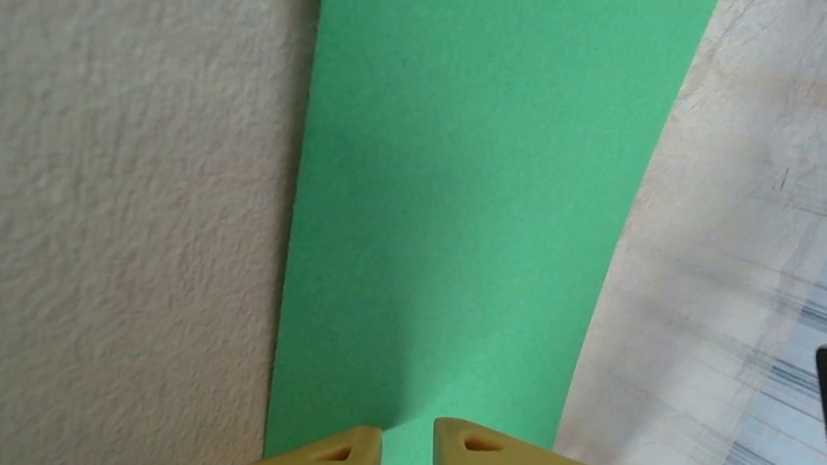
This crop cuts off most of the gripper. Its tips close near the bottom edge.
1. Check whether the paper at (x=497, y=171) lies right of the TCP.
yes
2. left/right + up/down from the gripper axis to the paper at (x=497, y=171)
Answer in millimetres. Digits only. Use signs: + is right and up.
[16, 45]
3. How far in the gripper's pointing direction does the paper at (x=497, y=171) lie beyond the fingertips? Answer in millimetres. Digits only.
15
